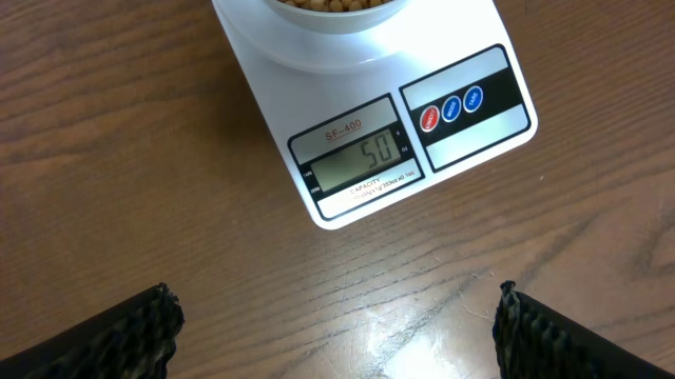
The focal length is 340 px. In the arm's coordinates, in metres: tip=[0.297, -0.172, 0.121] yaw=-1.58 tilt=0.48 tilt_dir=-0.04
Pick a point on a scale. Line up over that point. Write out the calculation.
Scale: at (394, 101)
Going straight down, the gripper lands at: (335, 245)
Error right in the image ≈ 0.034 m
Error up in the image ≈ 0.088 m
Image right, in the arm's axes = (cos(yaw), sin(yaw)) = (cos(-1.58), sin(-1.58)) = (-0.009, -1.000)
Image up, in the arm's axes = (-sin(yaw), cos(yaw)) = (1.000, -0.009)
Move = error right × image right + error up × image up = 0.034 × (-0.009, -1.000) + 0.088 × (1.000, -0.009) = (0.088, -0.035) m
Target = tip + move = (0.297, -0.172) + (0.088, -0.035) = (0.385, -0.207) m
Length of the move = √(0.088² + (-0.035)²) = 0.095 m
Lined up already (within 0.02 m)? 0.095 ≥ 0.02, so no
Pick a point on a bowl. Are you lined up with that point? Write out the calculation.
Bowl: at (345, 22)
Going straight down, the gripper lands at: (335, 245)
Error right in the image ≈ 0.003 m
Error up in the image ≈ 0.108 m
Image right, in the arm's axes = (cos(yaw), sin(yaw)) = (cos(-1.58), sin(-1.58)) = (-0.009, -1.000)
Image up, in the arm's axes = (-sin(yaw), cos(yaw)) = (1.000, -0.009)
Move = error right × image right + error up × image up = 0.003 × (-0.009, -1.000) + 0.108 × (1.000, -0.009) = (0.108, -0.004) m
Target = tip + move = (0.297, -0.172) + (0.108, -0.004) = (0.405, -0.176) m
Length of the move = √(0.108² + (-0.004)²) = 0.108 m
Lined up (within 0.02 m)? 0.108 ≥ 0.02, so no
